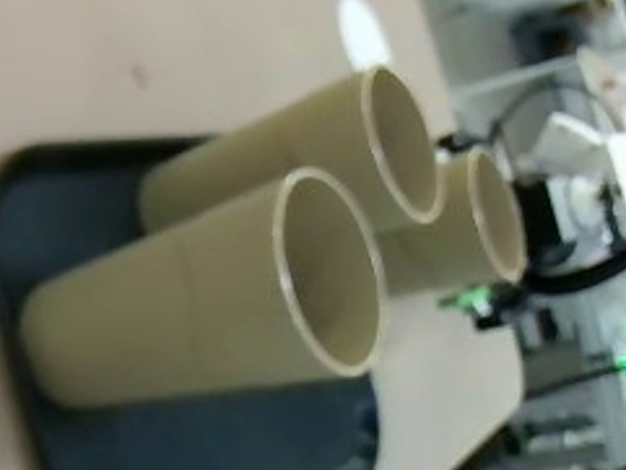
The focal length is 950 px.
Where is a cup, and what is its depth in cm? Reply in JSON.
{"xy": [258, 294], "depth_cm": 35.3}
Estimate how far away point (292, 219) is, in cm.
41.1
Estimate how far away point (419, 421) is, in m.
0.796
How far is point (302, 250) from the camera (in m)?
0.423
